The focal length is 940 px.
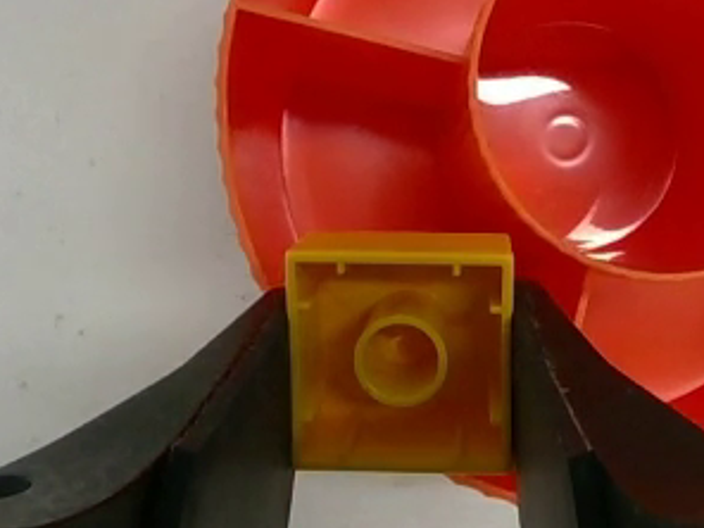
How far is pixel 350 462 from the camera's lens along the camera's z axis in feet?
0.448

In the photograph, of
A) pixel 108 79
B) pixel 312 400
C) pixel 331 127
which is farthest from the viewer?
pixel 108 79

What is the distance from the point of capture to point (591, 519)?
6.9 cm

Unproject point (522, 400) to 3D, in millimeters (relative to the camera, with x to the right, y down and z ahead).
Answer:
(22, 17, 119)

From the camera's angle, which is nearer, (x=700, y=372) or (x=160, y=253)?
(x=700, y=372)

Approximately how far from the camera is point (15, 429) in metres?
0.266

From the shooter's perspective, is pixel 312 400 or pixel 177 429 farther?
pixel 312 400

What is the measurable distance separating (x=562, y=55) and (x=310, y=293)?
11.9cm

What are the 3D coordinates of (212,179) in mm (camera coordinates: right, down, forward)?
(-38, -24, 262)

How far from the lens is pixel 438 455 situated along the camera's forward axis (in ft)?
0.439

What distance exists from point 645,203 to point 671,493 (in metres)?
0.167

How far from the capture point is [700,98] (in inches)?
7.97

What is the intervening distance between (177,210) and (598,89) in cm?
11.7

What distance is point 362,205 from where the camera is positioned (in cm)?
21.9

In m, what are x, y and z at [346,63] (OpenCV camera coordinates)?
(-0.001, -0.040, 0.185)

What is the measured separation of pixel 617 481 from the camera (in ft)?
0.234

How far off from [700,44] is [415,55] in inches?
2.59

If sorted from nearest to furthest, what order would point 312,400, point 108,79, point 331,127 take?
point 312,400, point 331,127, point 108,79

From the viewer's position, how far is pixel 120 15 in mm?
261

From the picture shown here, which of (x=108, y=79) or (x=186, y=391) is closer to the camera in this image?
(x=186, y=391)

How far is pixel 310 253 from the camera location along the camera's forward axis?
0.437 ft

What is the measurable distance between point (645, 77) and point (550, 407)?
0.147m

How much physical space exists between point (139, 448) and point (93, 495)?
0.015 m
